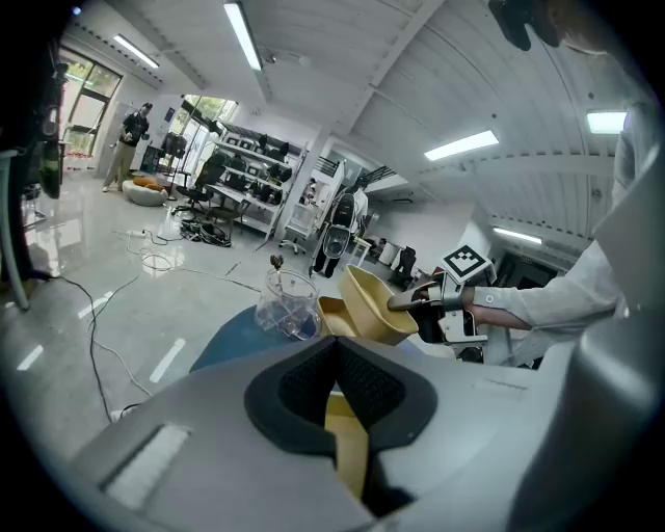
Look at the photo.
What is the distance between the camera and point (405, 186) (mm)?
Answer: The depth is 3996 mm.
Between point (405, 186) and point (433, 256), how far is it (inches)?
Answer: Close to 82.5 in.
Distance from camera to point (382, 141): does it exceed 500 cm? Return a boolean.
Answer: false
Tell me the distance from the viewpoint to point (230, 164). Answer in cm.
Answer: About 233.4 cm.
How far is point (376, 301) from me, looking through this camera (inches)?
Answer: Roughly 13.0 in.
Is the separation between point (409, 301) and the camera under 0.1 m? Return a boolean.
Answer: false
